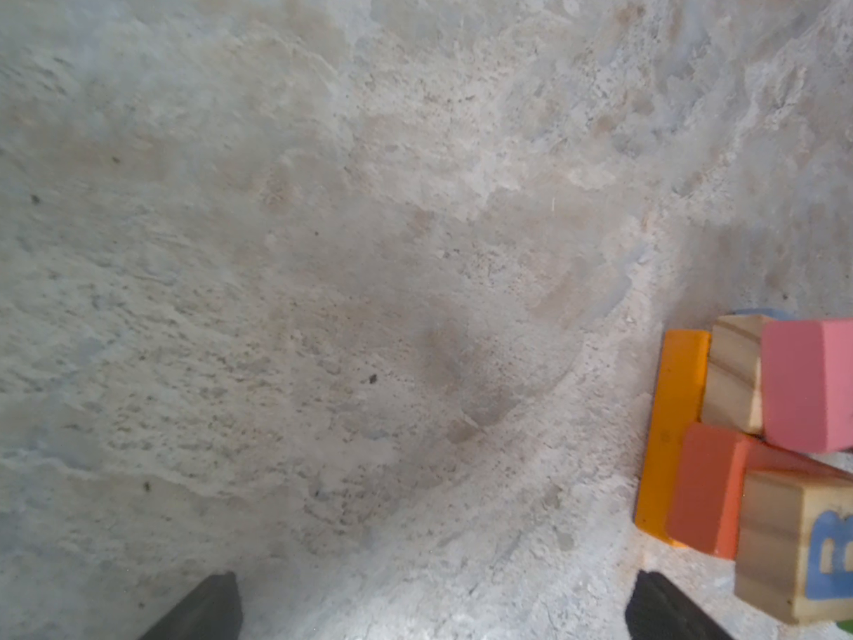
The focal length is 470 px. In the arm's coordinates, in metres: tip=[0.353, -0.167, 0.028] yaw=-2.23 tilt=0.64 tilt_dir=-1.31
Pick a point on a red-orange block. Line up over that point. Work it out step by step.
Red-orange block: pixel (706, 488)
Where the gripper would land: (394, 555)
Offset right in the picture: about 0.077 m
Offset up in the picture: about 0.012 m
Picture right, in the arm's axes = (cos(yaw), sin(yaw)) = (cos(-2.23), sin(-2.23)) = (-0.612, -0.790)
Picture up, in the arm's axes = (-sin(yaw), cos(yaw)) = (0.790, -0.612)
Move = offset right * picture right + offset up * picture up = 0.077 * (-0.612, -0.790) + 0.012 * (0.790, -0.612) = (-0.038, -0.068) m
Goal = tip + move = (0.353, -0.167) + (-0.038, -0.068) = (0.315, -0.235) m
Length of the move = sqrt((-0.038)^2 + (-0.068)^2) = 0.078 m
Lined up before the move (within 0.02 m)? 0.078 >= 0.02, so no
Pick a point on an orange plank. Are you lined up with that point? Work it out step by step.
Orange plank: pixel (671, 434)
Where the gripper would land: (394, 555)
Offset right in the picture: about 0.082 m
Offset up in the picture: about 0.021 m
Picture right, in the arm's axes = (cos(yaw), sin(yaw)) = (cos(-2.23), sin(-2.23)) = (-0.612, -0.790)
Picture up, in the arm's axes = (-sin(yaw), cos(yaw)) = (0.790, -0.612)
Move = offset right * picture right + offset up * picture up = 0.082 * (-0.612, -0.790) + 0.021 * (0.790, -0.612) = (-0.034, -0.078) m
Goal = tip + move = (0.353, -0.167) + (-0.034, -0.078) = (0.319, -0.245) m
Length of the move = sqrt((-0.034)^2 + (-0.078)^2) = 0.085 m
Lined up (within 0.02 m)? 0.085 >= 0.02, so no
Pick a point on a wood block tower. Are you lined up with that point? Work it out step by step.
Wood block tower: pixel (797, 448)
Where the gripper would land: (394, 555)
Offset right in the picture: about 0.088 m
Offset up in the picture: about 0.023 m
Picture right, in the arm's axes = (cos(yaw), sin(yaw)) = (cos(-2.23), sin(-2.23)) = (-0.612, -0.790)
Picture up, in the arm's axes = (-sin(yaw), cos(yaw)) = (0.790, -0.612)
Move = offset right * picture right + offset up * picture up = 0.088 * (-0.612, -0.790) + 0.023 * (0.790, -0.612) = (-0.036, -0.084) m
Goal = tip + move = (0.353, -0.167) + (-0.036, -0.084) = (0.317, -0.251) m
Length of the move = sqrt((-0.036)^2 + (-0.084)^2) = 0.091 m
Lined up (within 0.02 m)? 0.091 >= 0.02, so no
